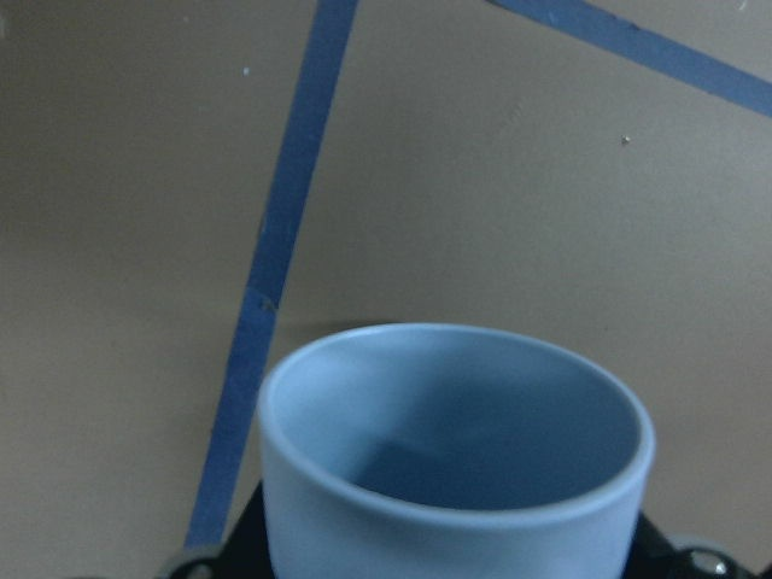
(1) How far are you from the cup @ <436, 451>? Measure from the fingertips. (in millimetres) Answer in JSON.
Solution: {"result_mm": 12}
